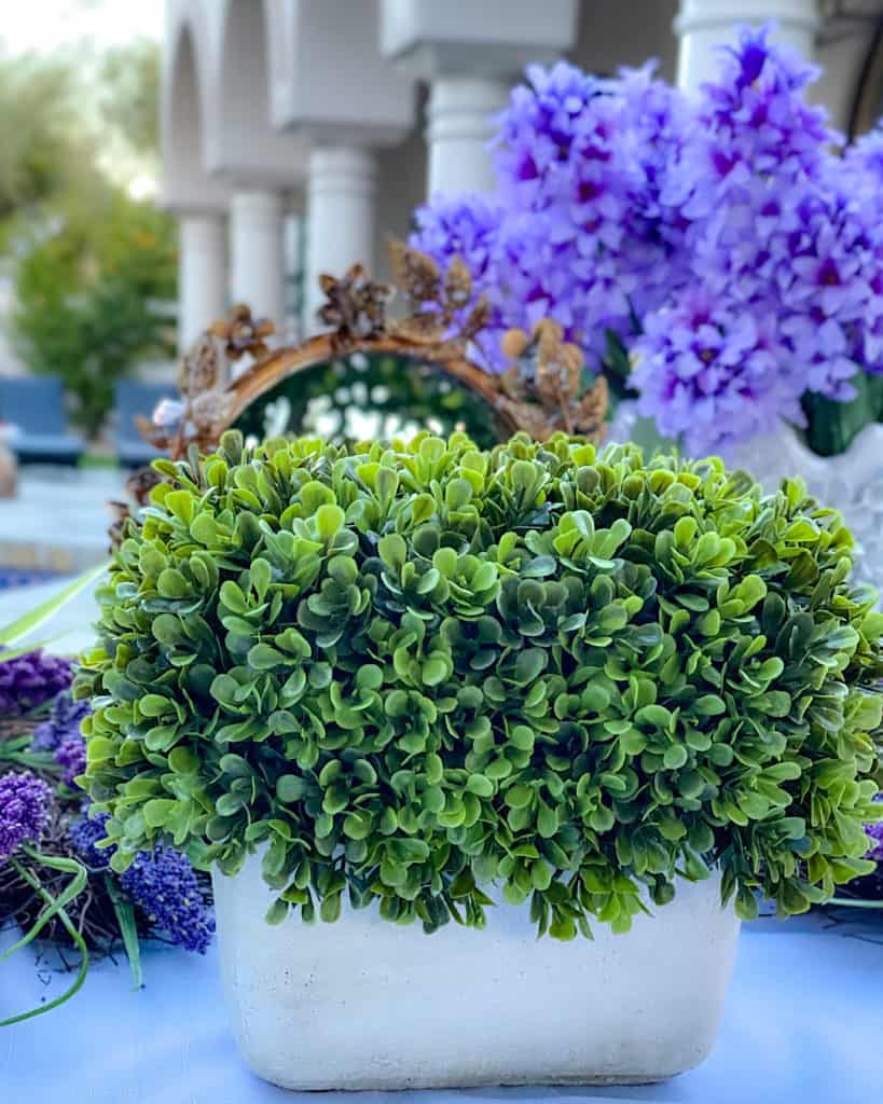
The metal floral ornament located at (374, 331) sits 1176 millimeters from the camera.
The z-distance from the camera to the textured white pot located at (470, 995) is 792 millimeters.
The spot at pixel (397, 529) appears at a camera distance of 777 millimeters.
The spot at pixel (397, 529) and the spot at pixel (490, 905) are 152 millimeters apart.
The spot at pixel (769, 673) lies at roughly 766 millimeters from the camera.
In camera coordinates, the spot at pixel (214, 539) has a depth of 772 millimeters.
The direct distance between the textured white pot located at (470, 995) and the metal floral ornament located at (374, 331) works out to 494 millimeters.
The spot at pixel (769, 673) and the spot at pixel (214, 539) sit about 220 millimeters from each other.
